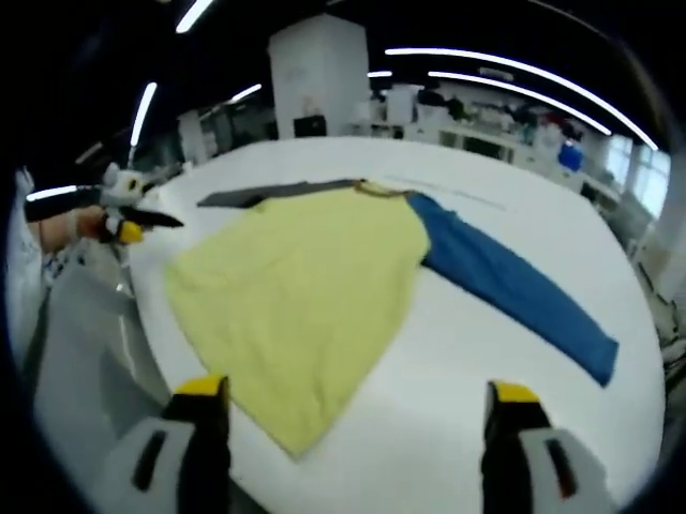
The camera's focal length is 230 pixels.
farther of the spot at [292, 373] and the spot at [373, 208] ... The spot at [373, 208].
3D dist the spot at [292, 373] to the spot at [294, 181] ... 50.4 cm.
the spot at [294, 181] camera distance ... 53.8 cm.
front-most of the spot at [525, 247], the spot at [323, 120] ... The spot at [525, 247].
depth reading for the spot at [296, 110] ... 231.8 cm.
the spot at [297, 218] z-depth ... 36.5 cm.
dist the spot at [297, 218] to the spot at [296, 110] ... 294.8 cm.
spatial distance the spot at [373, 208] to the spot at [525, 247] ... 26.9 cm.
